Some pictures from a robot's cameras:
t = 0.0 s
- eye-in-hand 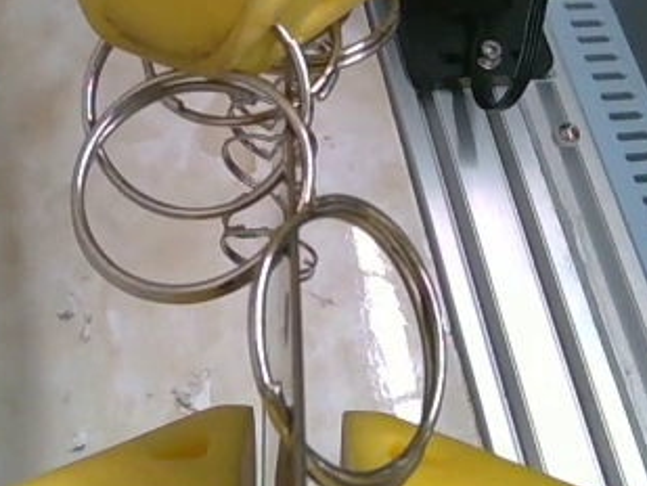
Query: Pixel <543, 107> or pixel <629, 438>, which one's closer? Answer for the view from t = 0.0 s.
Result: Pixel <629, 438>
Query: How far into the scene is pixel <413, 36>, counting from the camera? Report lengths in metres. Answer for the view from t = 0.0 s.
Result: 0.372 meters
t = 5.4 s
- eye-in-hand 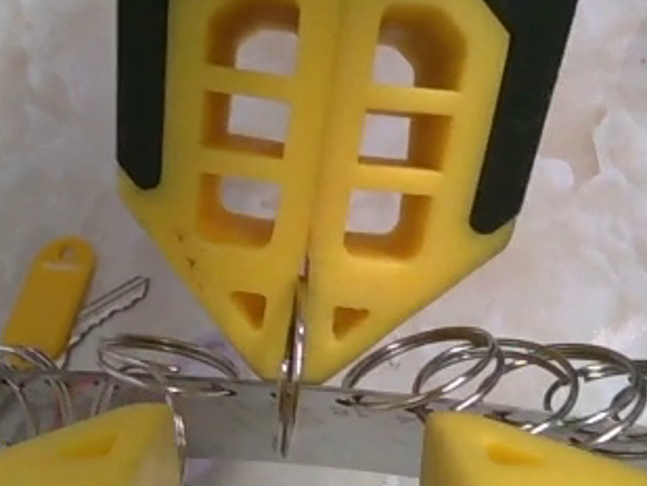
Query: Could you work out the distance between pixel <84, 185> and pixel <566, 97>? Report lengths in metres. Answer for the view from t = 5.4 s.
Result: 0.178 meters
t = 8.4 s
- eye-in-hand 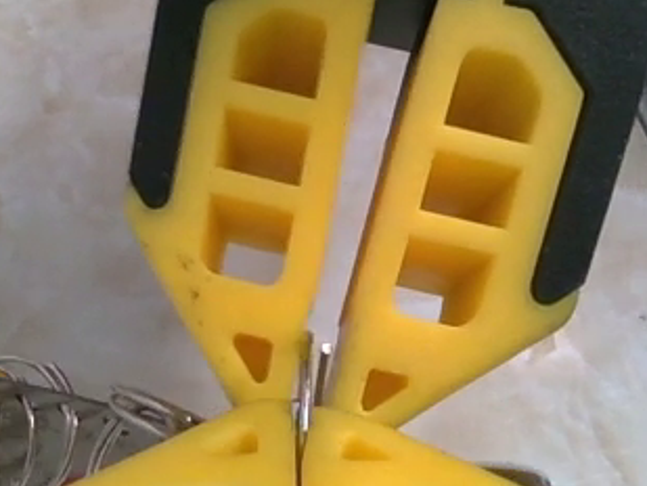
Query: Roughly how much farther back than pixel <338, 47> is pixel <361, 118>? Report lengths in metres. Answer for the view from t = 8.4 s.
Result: 0.254 meters
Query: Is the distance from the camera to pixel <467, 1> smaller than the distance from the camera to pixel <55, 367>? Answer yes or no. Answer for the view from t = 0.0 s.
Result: No
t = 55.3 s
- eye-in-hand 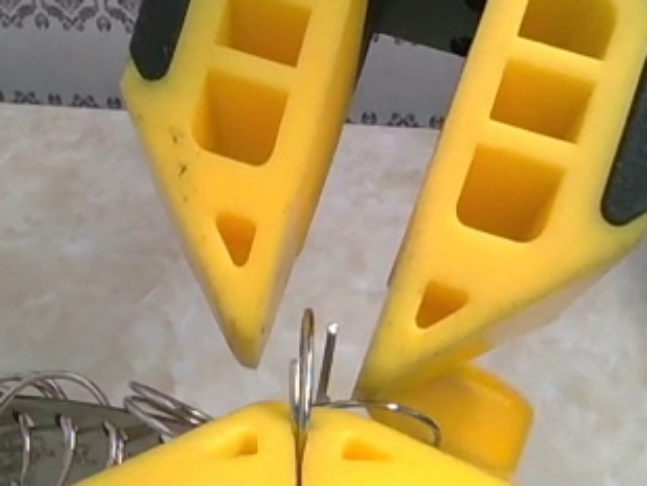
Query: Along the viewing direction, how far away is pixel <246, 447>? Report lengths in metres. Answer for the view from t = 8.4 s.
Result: 0.085 meters
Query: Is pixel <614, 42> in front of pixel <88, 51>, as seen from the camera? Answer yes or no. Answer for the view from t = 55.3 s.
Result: Yes
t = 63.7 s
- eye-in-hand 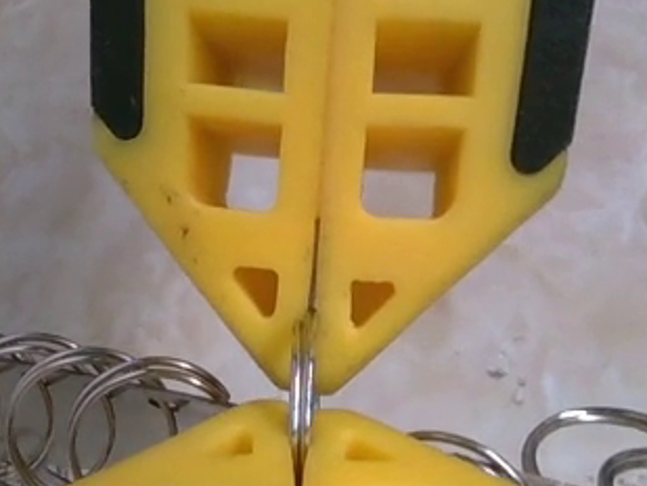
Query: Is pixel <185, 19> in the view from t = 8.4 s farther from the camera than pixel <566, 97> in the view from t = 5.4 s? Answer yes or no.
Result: No
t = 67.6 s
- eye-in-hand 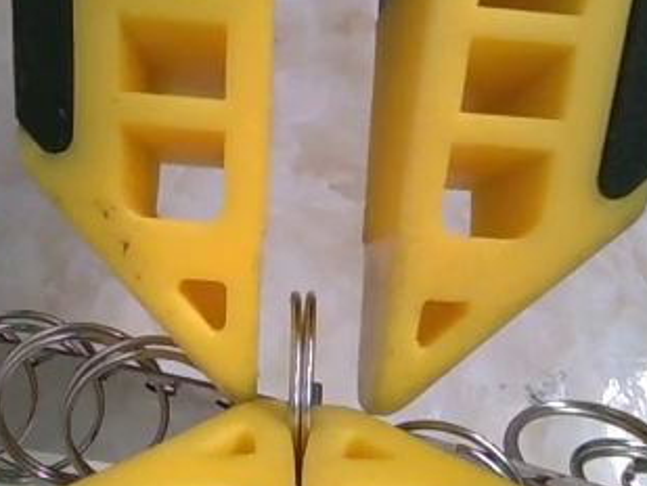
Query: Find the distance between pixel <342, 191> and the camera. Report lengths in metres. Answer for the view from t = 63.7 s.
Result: 0.088 meters
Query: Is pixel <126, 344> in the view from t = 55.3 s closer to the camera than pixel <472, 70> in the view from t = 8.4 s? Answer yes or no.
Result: No
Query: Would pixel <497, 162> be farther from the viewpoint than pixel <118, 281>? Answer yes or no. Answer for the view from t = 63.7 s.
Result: No
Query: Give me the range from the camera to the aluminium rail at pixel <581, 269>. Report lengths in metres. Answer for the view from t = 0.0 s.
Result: 0.352 meters
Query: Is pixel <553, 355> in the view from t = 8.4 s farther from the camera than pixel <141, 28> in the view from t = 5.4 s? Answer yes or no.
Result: Yes
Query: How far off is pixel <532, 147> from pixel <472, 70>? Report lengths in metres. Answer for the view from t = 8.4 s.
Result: 0.012 meters
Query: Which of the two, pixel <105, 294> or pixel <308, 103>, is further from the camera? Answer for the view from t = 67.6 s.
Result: Pixel <308, 103>
